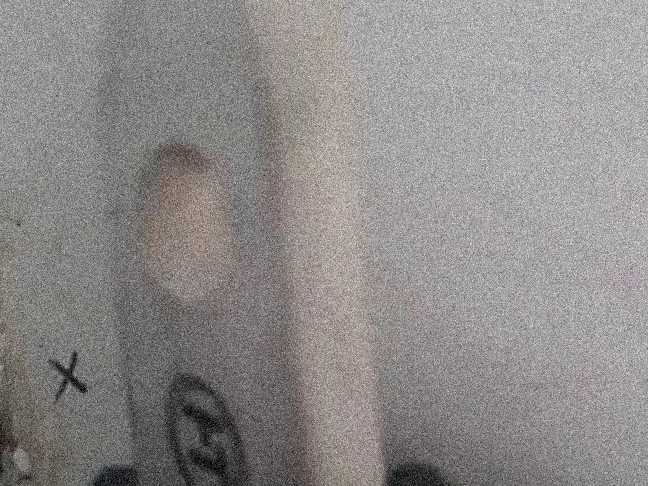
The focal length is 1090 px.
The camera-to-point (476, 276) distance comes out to 5in.
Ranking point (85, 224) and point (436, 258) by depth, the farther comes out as point (85, 224).
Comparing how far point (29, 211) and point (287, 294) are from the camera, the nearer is point (287, 294).
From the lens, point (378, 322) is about 6in away.
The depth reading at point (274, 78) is 3in.
